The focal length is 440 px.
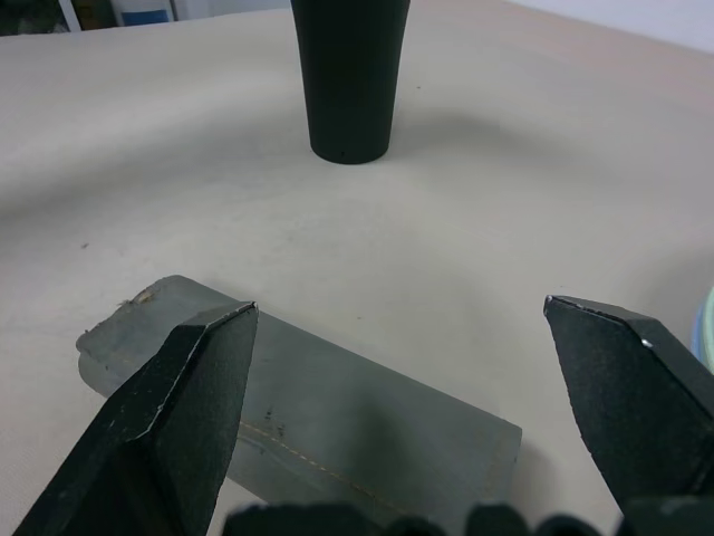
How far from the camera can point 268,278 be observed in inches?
8.86

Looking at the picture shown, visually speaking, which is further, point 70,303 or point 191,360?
point 70,303

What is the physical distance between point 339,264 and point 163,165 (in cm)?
15.9

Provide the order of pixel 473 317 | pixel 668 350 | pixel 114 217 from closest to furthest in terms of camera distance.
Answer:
pixel 668 350 → pixel 473 317 → pixel 114 217

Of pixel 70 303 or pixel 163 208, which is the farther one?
pixel 163 208

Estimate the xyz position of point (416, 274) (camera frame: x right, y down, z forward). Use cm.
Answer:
(3.3, 0.3, 22.9)

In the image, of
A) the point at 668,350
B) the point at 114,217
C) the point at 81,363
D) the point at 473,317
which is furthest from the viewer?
the point at 114,217

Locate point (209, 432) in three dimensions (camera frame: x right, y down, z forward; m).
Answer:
(-0.025, 0.028, 0.075)

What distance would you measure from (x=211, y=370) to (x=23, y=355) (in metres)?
0.166

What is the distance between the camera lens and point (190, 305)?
170mm

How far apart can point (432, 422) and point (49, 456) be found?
0.458ft

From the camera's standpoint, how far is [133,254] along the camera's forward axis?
0.782 feet

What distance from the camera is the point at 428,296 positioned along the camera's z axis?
0.217 m

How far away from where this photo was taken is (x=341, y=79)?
0.870 ft

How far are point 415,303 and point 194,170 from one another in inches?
7.28

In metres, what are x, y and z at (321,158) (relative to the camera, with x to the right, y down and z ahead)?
(-0.022, -0.078, 0.314)

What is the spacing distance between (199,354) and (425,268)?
0.566 ft

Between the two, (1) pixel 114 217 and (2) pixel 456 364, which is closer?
(2) pixel 456 364

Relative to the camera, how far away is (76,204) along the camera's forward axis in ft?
0.888

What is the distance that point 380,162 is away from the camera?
31.3 centimetres

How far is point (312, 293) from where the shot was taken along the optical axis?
0.715ft

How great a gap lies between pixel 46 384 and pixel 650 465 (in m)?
0.207

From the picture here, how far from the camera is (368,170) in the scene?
30.5cm
